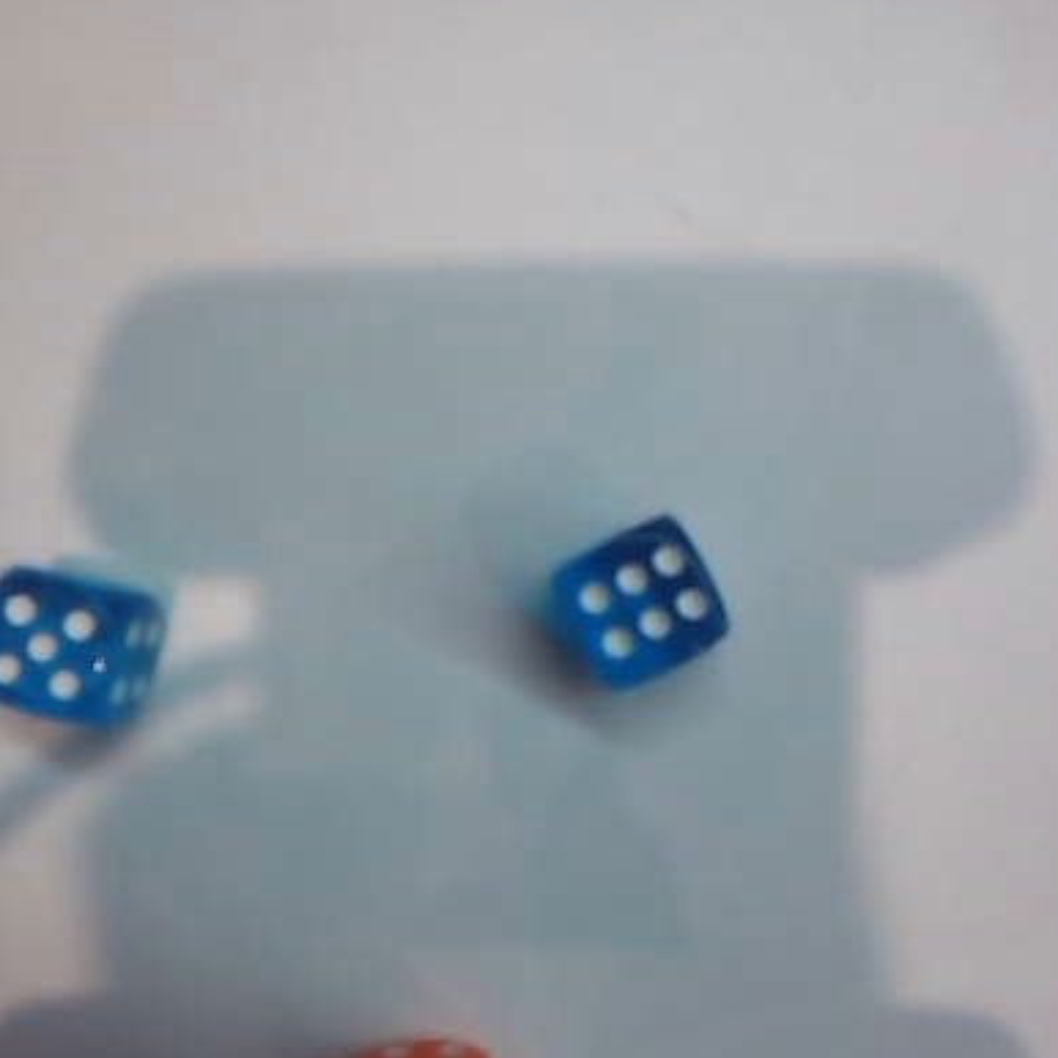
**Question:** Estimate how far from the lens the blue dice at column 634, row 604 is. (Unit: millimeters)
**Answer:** 100 millimeters

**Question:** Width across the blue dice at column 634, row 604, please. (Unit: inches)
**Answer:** 0.5 inches

